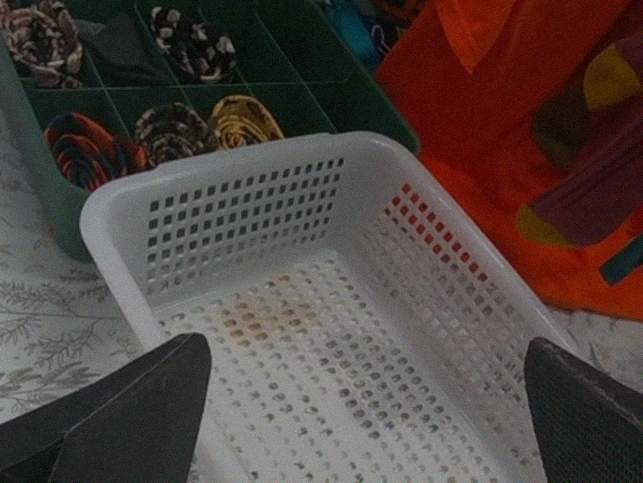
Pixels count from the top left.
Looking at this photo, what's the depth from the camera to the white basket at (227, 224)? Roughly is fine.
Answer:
Approx. 18 inches
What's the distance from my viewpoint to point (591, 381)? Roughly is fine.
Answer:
Approx. 4 inches
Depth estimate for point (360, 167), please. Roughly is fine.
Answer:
Approx. 20 inches
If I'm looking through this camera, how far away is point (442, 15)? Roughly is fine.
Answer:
Approx. 20 inches
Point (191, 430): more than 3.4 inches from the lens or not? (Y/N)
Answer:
Y
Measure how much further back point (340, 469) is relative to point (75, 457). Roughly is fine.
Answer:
Approx. 13 inches
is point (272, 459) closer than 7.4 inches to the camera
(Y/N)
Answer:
N
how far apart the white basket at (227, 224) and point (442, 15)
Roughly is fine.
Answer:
Approx. 9 inches
